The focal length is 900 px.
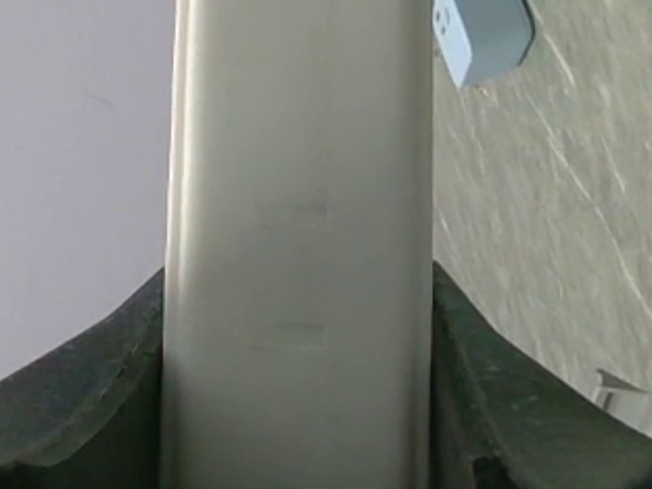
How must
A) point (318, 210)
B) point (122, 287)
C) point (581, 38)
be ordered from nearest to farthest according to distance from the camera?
point (318, 210) → point (581, 38) → point (122, 287)

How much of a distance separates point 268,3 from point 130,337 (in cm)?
4.2

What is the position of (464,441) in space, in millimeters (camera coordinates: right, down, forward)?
(12, 17, 80)

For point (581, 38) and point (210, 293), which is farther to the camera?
point (581, 38)

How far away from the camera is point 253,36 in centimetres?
10.2

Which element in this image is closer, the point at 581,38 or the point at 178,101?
the point at 178,101

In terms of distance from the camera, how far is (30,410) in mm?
85

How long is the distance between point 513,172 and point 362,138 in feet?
1.117

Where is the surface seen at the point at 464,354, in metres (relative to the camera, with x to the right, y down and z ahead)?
(0.015, 0.012, 0.101)

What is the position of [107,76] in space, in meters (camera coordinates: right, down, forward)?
(-0.151, -0.117, 0.622)

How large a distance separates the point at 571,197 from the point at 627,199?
0.189ft

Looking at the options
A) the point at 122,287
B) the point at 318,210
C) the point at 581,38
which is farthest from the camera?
the point at 122,287

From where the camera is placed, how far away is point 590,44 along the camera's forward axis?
0.949 feet

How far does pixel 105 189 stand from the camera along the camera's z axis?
652mm

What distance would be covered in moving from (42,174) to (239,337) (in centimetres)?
57.3

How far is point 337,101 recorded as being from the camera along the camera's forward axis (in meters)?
0.101

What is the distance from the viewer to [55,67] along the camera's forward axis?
2.013 feet

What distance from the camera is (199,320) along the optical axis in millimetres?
102

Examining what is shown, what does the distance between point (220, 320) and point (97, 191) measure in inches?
22.52

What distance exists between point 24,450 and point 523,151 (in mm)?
353

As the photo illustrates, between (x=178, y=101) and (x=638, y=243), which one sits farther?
(x=638, y=243)

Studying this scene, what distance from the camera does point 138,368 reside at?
0.097 m

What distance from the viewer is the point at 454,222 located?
62.1cm
